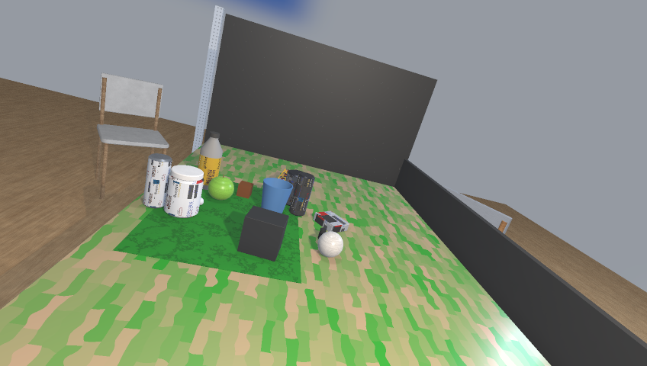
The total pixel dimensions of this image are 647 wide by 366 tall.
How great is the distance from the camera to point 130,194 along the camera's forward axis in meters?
2.57

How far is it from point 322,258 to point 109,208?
2.10 metres

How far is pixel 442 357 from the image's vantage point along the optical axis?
1.997ft

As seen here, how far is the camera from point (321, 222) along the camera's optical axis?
1008 mm

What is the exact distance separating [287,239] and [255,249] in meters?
0.14

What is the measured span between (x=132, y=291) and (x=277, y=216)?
0.33 m

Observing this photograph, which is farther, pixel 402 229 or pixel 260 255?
pixel 402 229

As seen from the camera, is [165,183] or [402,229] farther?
[402,229]

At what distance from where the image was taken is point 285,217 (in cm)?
77.8

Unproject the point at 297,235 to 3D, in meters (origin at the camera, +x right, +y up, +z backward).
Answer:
(-0.074, -0.147, -0.908)

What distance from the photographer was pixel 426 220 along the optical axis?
4.313 ft

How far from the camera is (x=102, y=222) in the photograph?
2.12 metres

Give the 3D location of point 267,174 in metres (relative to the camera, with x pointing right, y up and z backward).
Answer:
(-0.232, 0.036, -1.339)

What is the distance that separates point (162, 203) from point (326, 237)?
0.43 meters

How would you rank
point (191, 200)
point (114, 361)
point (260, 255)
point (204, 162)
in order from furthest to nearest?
point (204, 162)
point (191, 200)
point (260, 255)
point (114, 361)

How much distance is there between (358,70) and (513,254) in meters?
1.03

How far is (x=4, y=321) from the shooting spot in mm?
441

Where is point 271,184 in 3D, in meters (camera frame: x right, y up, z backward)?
(-0.161, -0.004, -0.999)

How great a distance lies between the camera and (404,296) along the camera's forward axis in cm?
76.7

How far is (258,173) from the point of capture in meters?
1.32

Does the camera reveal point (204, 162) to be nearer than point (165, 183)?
No

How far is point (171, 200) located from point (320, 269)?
0.41 meters

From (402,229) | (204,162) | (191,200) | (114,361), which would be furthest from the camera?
(402,229)
